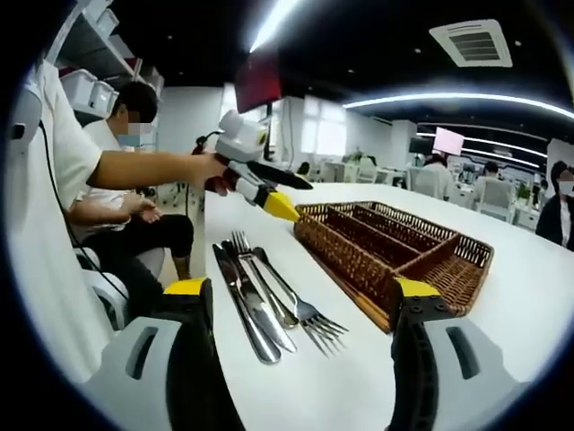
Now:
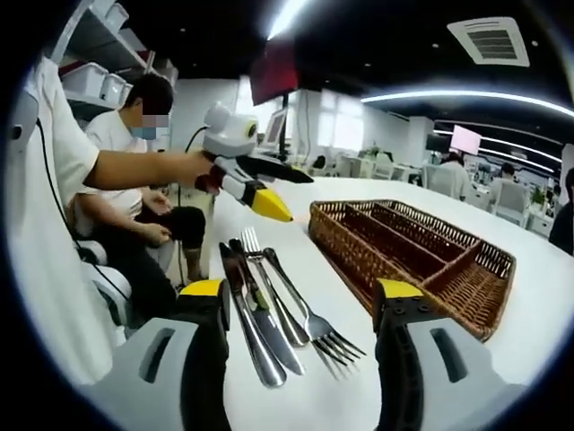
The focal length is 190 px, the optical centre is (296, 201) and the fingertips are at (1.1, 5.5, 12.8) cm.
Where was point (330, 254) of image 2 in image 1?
[314, 251]
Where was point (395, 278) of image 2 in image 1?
[373, 268]
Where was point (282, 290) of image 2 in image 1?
[273, 282]
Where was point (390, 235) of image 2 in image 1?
[369, 232]
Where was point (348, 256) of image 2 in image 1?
[330, 251]
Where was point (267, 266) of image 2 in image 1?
[258, 263]
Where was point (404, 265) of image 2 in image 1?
[383, 258]
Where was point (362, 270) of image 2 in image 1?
[344, 263]
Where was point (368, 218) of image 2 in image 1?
[348, 218]
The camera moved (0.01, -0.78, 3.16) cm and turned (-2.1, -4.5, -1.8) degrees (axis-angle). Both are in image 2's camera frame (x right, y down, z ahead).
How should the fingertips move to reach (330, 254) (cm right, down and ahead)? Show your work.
Match in image 1: (314, 251)
Lens distortion: small
Without the rotation = (314, 251) rotated by (2.1, 4.5, 1.8) degrees = (327, 245)
Shift in y = 245 - 254 = -9 px, too small to triangulate
Depth ≈ 28.6 cm
Right of the camera ≈ 5.3 cm
Down from the camera ≈ 8.3 cm
From the fingertips = (right, down, depth) - fingertips = (5.3, 8.3, 28.6) - (1.1, 5.5, 12.8) = (4.2, 2.8, 15.8) cm
Between the fingers? no
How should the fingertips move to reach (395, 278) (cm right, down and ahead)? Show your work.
Match in image 1: (373, 268)
Lens distortion: too large to triangulate
Depth ≈ 16.8 cm
Right of the camera ≈ 10.4 cm
Down from the camera ≈ 8.1 cm
From the fingertips = (right, down, depth) - fingertips = (10.4, 8.1, 16.8) - (1.1, 5.5, 12.8) = (9.3, 2.6, 4.0) cm
Between the fingers? no
